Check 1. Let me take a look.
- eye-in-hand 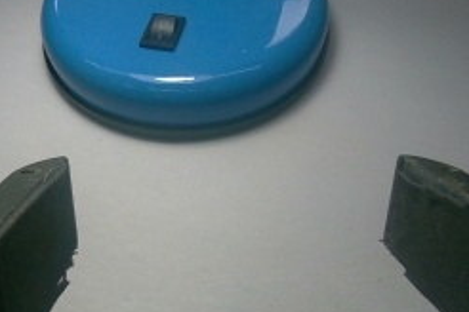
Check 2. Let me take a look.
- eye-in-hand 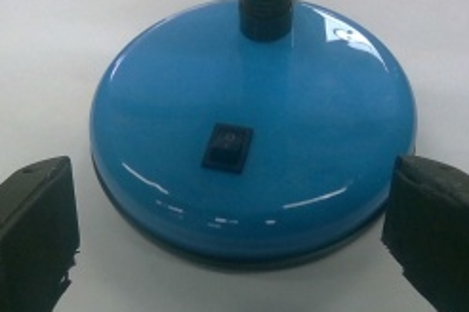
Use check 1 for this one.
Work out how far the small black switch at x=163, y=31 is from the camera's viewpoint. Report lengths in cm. 17.8
